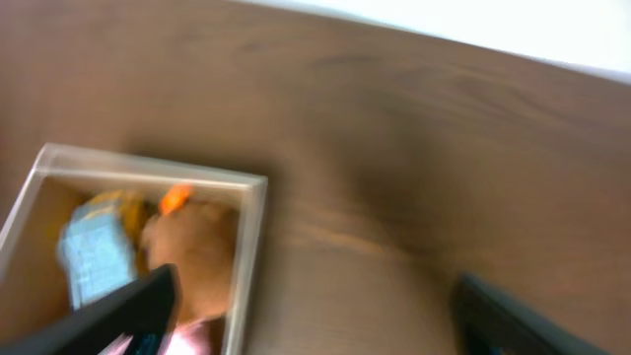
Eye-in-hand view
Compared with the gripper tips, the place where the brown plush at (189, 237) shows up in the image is higher.
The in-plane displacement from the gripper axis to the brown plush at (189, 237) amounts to 11.0 centimetres left and 9.6 centimetres down.
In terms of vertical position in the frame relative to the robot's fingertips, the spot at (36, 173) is further up.
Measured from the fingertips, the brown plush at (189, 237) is 22.0 centimetres away.
